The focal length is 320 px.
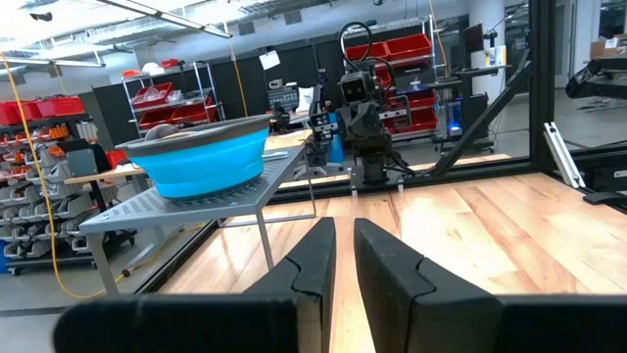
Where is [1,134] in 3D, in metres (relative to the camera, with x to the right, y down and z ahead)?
(-2.497, -0.356, 2.496)

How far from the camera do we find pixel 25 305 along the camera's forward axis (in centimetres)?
224.7

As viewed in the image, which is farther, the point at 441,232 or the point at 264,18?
the point at 264,18

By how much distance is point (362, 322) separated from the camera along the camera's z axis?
35.8 cm

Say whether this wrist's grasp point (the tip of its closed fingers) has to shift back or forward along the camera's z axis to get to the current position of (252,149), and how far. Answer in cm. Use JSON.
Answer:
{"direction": "forward", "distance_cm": 27.7}

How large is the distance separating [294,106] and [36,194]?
3.11 metres

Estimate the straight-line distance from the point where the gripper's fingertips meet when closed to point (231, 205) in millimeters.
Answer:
261

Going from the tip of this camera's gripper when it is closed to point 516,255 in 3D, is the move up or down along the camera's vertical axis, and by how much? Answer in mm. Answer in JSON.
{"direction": "down", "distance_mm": 83}

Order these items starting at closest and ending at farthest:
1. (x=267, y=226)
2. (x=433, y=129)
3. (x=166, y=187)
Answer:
(x=166, y=187)
(x=267, y=226)
(x=433, y=129)

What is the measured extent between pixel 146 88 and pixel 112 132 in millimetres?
925

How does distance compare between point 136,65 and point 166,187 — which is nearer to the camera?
point 166,187

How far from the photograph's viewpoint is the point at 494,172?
0.71m

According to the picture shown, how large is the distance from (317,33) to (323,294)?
5001mm

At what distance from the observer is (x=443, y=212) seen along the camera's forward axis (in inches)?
23.21

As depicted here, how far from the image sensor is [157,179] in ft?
1.23

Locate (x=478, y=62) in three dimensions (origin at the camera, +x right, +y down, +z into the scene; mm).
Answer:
(1877, -1358, 3643)

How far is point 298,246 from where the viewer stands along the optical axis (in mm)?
81

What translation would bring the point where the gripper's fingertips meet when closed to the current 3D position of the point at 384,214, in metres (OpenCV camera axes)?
(0.124, 0.049, 0.516)

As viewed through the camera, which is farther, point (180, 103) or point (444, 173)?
point (180, 103)

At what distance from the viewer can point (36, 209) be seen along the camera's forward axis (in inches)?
100.53

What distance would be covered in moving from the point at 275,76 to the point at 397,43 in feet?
5.82

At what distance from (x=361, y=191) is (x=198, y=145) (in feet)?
1.58

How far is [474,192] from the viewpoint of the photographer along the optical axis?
64.9 cm

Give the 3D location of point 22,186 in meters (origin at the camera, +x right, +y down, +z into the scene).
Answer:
(-2.408, 0.058, 2.571)

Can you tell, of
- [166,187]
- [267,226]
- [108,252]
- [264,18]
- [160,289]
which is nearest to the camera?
[166,187]

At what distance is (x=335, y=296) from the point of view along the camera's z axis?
0.41m

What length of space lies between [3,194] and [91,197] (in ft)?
2.21
